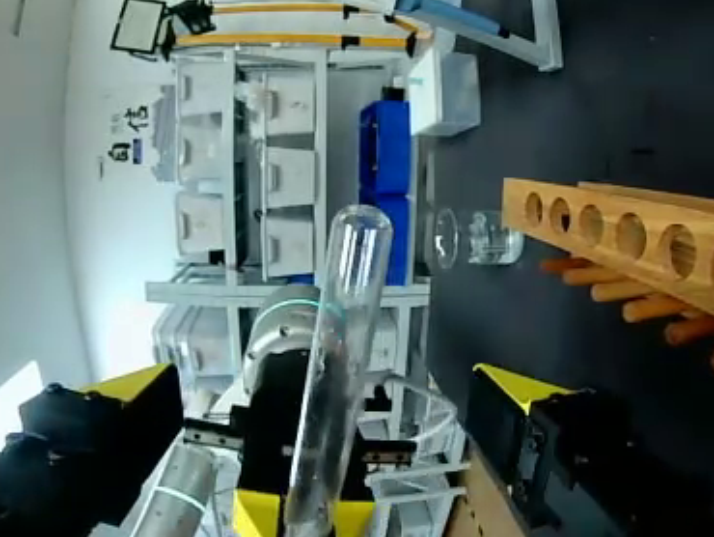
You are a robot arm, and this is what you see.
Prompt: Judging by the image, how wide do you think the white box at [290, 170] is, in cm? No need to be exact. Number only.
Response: 23

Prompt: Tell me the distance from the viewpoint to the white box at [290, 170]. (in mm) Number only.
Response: 1746

